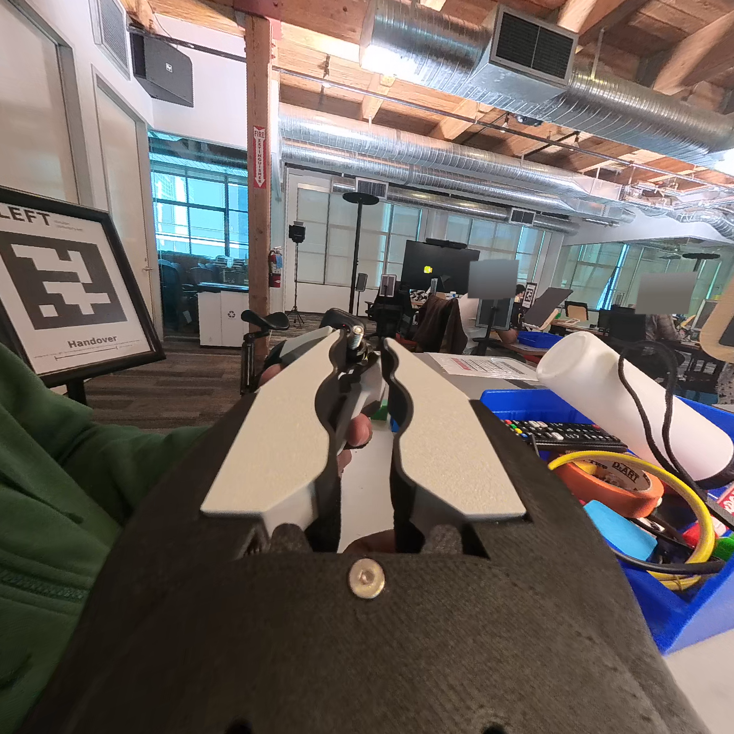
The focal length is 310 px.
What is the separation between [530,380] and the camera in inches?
30.49

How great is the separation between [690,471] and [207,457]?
463mm

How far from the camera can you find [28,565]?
175 mm

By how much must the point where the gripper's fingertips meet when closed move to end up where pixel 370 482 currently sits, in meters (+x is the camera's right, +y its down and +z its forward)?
(0.005, 0.139, 0.178)

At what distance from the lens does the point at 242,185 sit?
466.7 centimetres

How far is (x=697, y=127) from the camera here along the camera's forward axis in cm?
277.8

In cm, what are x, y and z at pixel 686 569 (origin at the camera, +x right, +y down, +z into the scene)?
(20.0, 12.7, 19.3)

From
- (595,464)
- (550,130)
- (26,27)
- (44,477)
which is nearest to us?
(44,477)

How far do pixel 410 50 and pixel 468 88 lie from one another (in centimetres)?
58.7

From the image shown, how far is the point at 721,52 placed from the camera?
2537mm

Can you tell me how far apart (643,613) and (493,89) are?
10.918 ft

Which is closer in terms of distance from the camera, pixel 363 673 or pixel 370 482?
pixel 363 673

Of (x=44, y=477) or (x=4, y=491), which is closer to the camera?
(x=4, y=491)

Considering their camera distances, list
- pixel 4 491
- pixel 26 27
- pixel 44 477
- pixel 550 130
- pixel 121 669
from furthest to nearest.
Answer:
pixel 550 130 → pixel 26 27 → pixel 44 477 → pixel 4 491 → pixel 121 669

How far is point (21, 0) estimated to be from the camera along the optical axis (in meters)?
1.813

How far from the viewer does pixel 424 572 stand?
0.168 feet

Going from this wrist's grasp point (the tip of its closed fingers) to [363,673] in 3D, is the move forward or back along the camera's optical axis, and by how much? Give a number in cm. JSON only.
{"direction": "back", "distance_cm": 11.1}

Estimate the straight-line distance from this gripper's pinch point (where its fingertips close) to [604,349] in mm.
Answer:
291

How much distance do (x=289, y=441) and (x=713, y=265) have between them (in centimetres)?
750.2

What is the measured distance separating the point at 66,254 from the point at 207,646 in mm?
744

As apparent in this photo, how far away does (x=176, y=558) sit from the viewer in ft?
0.182

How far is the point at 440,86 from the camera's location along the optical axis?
8.071ft

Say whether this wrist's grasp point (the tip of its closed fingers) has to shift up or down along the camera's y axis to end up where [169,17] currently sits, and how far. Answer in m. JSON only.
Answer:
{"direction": "up", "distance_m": 3.417}

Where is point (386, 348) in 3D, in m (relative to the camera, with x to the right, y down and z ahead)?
(0.008, -0.007, 0.124)

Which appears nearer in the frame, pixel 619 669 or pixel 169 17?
pixel 619 669

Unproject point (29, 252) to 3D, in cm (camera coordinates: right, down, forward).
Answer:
(-53.6, -18.2, 48.9)

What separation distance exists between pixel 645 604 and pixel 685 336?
4619 millimetres
